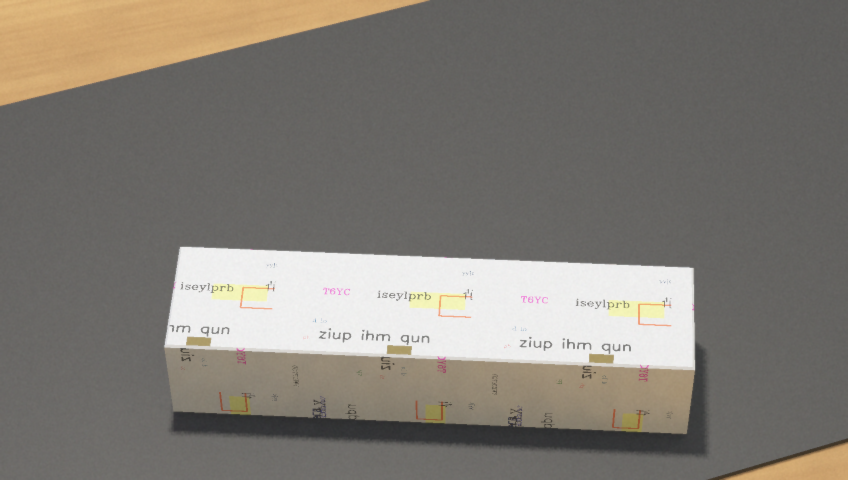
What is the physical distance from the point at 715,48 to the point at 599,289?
0.566 feet

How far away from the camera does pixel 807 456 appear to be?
2.948ft

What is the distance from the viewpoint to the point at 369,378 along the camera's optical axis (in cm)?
88.6

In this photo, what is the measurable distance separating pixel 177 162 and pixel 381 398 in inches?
5.95

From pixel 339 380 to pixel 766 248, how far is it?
182 mm

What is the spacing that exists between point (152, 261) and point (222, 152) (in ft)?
0.199

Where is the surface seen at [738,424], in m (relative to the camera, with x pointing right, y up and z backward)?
(0.114, -0.067, -0.905)

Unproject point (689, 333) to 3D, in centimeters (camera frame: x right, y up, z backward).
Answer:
(9.4, -3.3, -88.1)

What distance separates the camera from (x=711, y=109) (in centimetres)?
100.3

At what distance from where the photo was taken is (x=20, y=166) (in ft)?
3.236

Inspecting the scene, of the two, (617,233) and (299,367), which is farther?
(617,233)

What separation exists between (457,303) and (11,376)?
0.169m

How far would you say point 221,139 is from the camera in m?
0.995

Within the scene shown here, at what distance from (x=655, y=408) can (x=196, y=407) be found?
0.166m

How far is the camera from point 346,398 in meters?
0.897

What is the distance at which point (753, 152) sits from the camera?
3.243 ft

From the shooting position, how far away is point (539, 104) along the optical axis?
1.006m

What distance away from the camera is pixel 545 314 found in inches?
34.90

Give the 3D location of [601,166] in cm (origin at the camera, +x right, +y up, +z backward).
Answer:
(7.0, 2.9, -98.4)

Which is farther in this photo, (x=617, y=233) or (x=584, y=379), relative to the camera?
(x=617, y=233)
